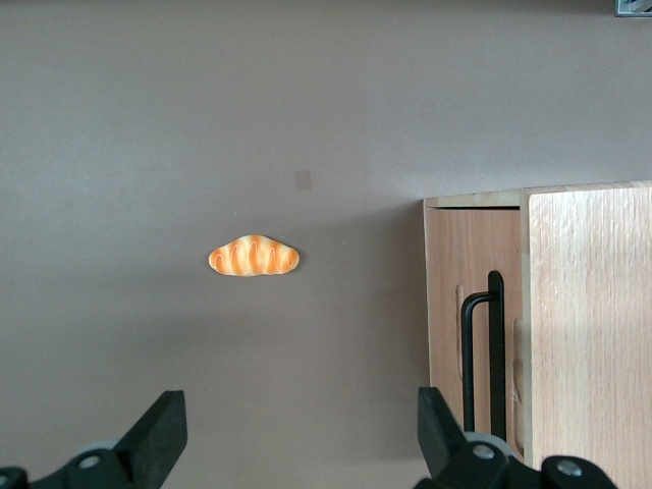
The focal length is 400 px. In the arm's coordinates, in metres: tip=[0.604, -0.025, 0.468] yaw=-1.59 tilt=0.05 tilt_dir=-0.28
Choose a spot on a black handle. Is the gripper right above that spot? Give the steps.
Black handle: at (494, 295)
Where the gripper would land: (315, 249)
Gap right in the image: about 0.168 m
Gap up in the image: about -0.015 m
Image right, in the arm's axes = (cos(yaw), sin(yaw)) = (cos(-1.59), sin(-1.59)) = (-0.019, -1.000)
Image up, in the arm's axes = (-sin(yaw), cos(yaw)) = (1.000, -0.019)
Move = gap right * image right + gap up * image up = 0.168 * (-0.019, -1.000) + (-0.015) * (1.000, -0.019) = (-0.018, -0.168) m
New position = tip + move = (0.604, -0.025) + (-0.018, -0.168) = (0.586, -0.193) m
Length of the move = sqrt((-0.018)^2 + (-0.168)^2) = 0.169 m
Lined up (within 0.02 m)? 0.169 >= 0.02, so no
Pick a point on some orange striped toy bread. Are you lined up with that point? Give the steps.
Orange striped toy bread: at (250, 255)
Where the gripper would land: (315, 249)
Gap right in the image: about -0.098 m
Gap up in the image: about -0.003 m
Image right, in the arm's axes = (cos(yaw), sin(yaw)) = (cos(-1.59), sin(-1.59)) = (-0.019, -1.000)
Image up, in the arm's axes = (-sin(yaw), cos(yaw)) = (1.000, -0.019)
Move = gap right * image right + gap up * image up = -0.098 * (-0.019, -1.000) + (-0.003) * (1.000, -0.019) = (-0.001, 0.098) m
New position = tip + move = (0.604, -0.025) + (-0.001, 0.098) = (0.603, 0.073) m
Length of the move = sqrt((-0.001)^2 + 0.098^2) = 0.098 m
Lined up (within 0.02 m)? 0.098 >= 0.02, so no
